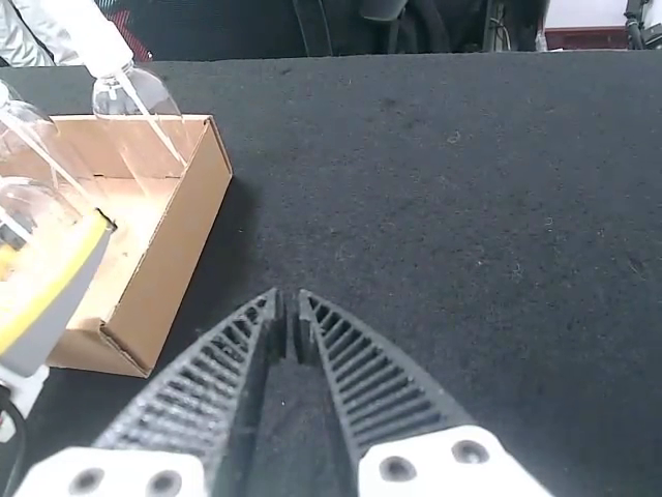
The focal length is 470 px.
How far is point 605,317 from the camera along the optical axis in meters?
0.222

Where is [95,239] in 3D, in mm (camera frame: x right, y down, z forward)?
(-90, -1, 185)

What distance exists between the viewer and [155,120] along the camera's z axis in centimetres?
26.0

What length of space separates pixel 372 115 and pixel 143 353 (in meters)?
0.226

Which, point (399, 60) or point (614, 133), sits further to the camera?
point (399, 60)

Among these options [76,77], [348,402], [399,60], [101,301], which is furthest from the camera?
[76,77]

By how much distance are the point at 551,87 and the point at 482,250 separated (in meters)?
0.158

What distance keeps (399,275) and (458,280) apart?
0.101 feet

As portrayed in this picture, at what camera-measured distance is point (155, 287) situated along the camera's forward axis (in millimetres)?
243

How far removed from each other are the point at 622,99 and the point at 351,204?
198mm

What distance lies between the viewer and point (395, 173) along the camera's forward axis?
305 mm

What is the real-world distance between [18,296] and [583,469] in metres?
0.222

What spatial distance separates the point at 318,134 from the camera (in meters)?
0.345

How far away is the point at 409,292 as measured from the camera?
247mm

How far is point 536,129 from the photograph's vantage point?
311 millimetres

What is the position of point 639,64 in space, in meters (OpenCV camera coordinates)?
(0.227, -0.129, 0.337)

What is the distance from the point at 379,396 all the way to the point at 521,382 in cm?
14.1

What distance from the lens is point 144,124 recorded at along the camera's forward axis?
26.0 cm

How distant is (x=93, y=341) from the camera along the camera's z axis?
0.706ft

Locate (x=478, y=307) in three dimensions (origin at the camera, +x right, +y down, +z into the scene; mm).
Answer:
(77, 32, 236)

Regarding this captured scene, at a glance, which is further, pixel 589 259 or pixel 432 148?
pixel 432 148

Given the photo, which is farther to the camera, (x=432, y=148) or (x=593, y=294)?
(x=432, y=148)

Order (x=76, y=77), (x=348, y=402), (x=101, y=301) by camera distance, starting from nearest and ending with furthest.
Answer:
(x=348, y=402) → (x=101, y=301) → (x=76, y=77)
